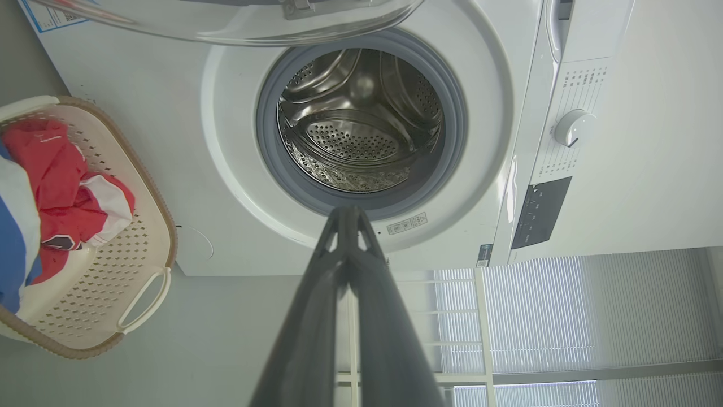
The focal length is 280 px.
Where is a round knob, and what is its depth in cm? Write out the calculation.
Location: (573, 129)
Endpoints: (565, 146), (583, 110)
Apparent size = √((583 - 565)² + (146 - 110)²) = 40 px
True size ≈ 5.7 cm
Depth = focal length × true size / apparent size = 280 × 5.7 / 40 = 39.9 cm
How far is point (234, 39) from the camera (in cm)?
37.6
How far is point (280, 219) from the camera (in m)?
0.562
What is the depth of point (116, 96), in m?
0.420
